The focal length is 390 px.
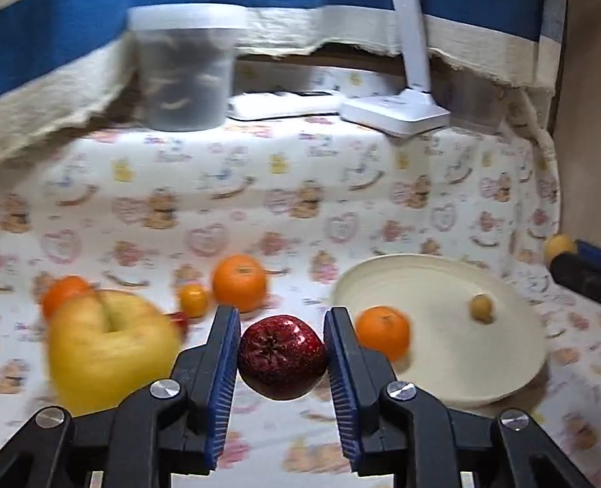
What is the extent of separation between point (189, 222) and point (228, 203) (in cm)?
3.8

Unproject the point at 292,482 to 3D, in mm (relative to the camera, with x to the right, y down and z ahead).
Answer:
(-2, 138, 191)

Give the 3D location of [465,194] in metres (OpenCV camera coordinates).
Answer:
(0.196, -0.057, 0.424)

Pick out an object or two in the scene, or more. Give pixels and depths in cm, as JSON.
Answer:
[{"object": "dark red fruit", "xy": [281, 356], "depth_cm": 10.6}, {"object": "plate", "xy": [498, 363], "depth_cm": 27.9}]

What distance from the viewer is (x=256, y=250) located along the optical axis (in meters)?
0.353

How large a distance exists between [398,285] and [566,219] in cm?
29.1

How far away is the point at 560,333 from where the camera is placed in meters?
0.334

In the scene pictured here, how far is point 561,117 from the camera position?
16.53 inches

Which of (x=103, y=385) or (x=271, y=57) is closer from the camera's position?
(x=103, y=385)

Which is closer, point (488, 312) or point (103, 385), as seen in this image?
point (103, 385)

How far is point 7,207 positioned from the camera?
254 millimetres

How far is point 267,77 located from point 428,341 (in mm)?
322

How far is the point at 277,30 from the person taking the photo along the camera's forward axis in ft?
1.036

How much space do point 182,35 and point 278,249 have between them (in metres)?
0.209

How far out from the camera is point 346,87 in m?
0.438

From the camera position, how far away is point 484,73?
13.63 inches

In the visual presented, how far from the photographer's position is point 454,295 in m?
0.362

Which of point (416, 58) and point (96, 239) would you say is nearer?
point (96, 239)
